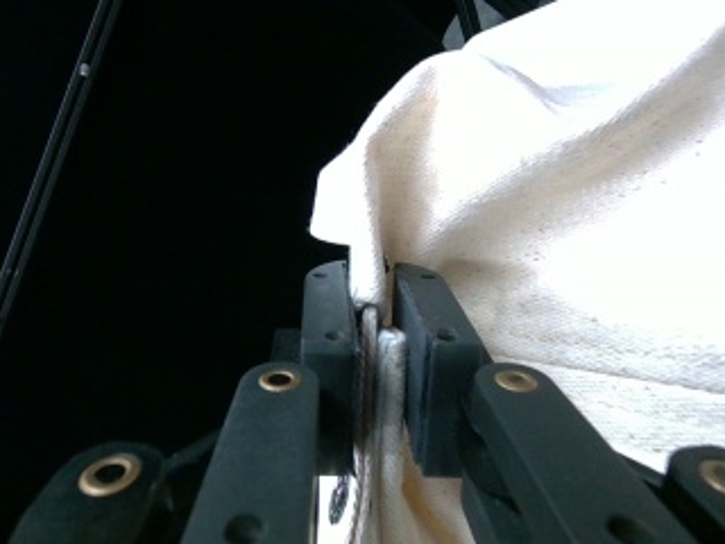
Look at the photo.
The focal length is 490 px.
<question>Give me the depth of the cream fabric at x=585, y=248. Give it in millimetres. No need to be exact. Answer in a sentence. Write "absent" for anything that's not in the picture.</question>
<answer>The image puts the cream fabric at x=585, y=248 at a depth of 159 mm.</answer>
